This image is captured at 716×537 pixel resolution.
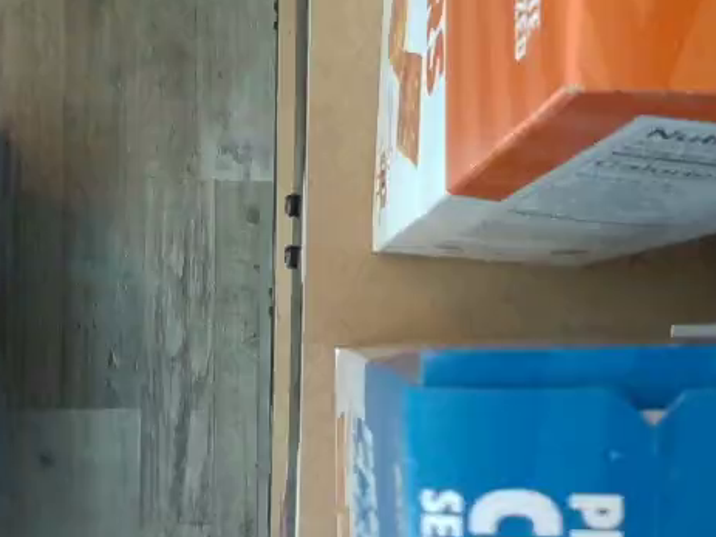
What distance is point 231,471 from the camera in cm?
101.6

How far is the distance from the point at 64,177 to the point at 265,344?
275 millimetres

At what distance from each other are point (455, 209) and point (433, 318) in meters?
0.115

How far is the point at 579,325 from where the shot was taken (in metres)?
0.325

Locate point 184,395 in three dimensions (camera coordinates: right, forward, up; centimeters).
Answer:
(-18.7, 101.8, -13.7)

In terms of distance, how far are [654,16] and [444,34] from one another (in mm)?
86

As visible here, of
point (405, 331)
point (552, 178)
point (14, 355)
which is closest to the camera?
point (552, 178)

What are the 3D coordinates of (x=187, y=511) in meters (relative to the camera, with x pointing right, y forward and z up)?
(-0.183, 1.008, -0.261)

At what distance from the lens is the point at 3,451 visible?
3.259 feet

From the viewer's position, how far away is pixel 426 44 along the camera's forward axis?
22.0 cm

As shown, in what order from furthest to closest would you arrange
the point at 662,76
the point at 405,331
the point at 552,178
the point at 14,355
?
the point at 14,355
the point at 405,331
the point at 552,178
the point at 662,76

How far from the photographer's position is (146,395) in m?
1.013

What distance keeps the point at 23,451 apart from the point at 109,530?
0.121m

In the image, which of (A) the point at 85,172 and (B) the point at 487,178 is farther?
(A) the point at 85,172

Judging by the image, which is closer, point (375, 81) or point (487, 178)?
point (487, 178)

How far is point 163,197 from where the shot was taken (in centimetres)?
103.2

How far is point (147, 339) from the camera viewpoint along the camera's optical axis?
3.341 ft

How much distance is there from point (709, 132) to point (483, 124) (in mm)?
44

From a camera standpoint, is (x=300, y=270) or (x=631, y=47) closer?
(x=631, y=47)

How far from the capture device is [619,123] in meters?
0.125

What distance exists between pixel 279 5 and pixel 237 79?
3.86 inches

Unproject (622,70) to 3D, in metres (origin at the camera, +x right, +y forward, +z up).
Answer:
(0.032, 0.113, 0.024)

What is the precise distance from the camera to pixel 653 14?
11.3cm
